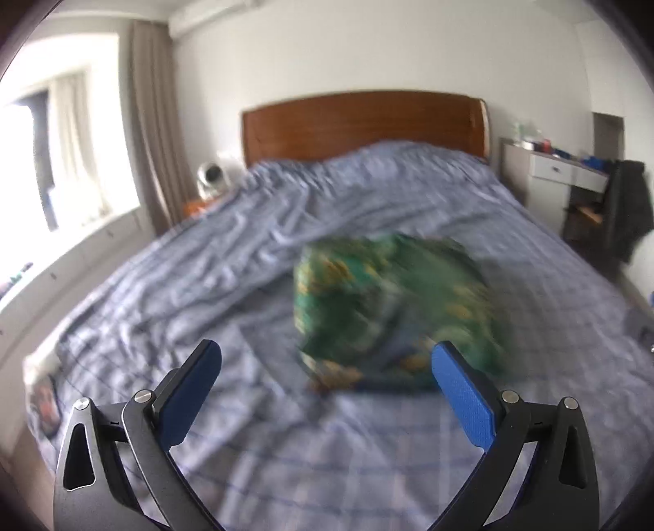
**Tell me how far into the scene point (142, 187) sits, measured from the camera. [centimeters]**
Estimated at 166 centimeters.

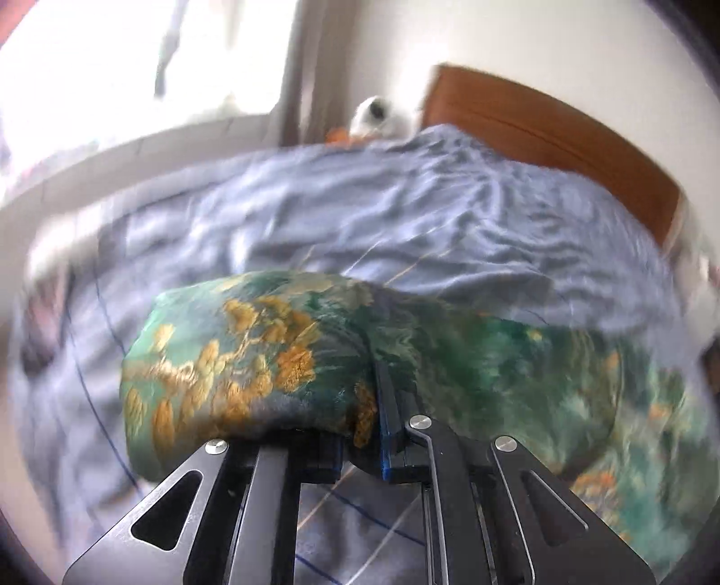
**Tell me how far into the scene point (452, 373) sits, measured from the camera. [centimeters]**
Estimated at 19 centimeters.

